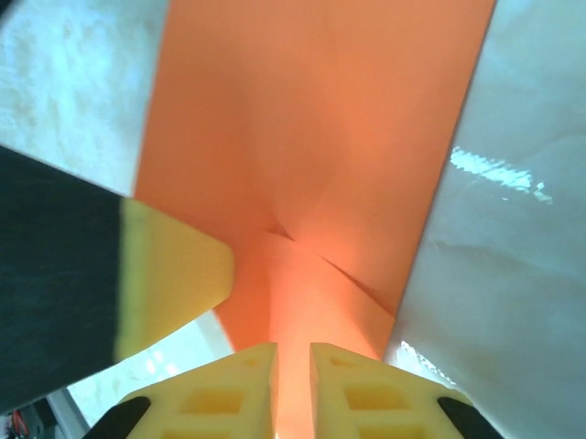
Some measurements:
I want to know how far the spot at pixel [418, 337] is from the camera. (Unit: cm) 10 centimeters
How far into the scene is the spot at pixel [327, 353], counting from the camera in cm? 8 centimeters
Camera distance of the spot at pixel [211, 292] in cm? 10 centimeters
Between the spot at pixel [62, 340] and the spot at pixel [400, 301], which is nearer the lens? The spot at pixel [62, 340]
Find the depth of the spot at pixel [484, 165]. (Unit: cm) 8 centimeters
please estimate depth for the spot at pixel [34, 340]
(Unit: cm) 6 centimeters
how far between the spot at pixel [418, 337] and the spot at pixel [484, 165]
(Unit: cm) 5 centimeters
Q: distance between the spot at pixel [34, 340] and the spot at pixel [327, 353] in cm? 6 centimeters
